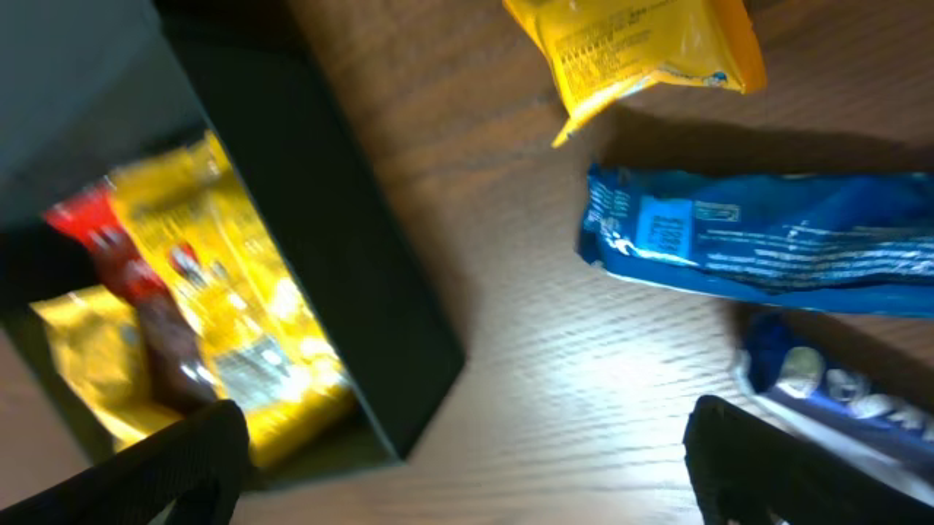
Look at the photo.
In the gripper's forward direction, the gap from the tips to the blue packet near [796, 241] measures 7.1 centimeters.
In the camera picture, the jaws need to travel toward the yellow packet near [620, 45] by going up.
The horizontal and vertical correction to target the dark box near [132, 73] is 12.0 centimeters to the left and 6.2 centimeters up.
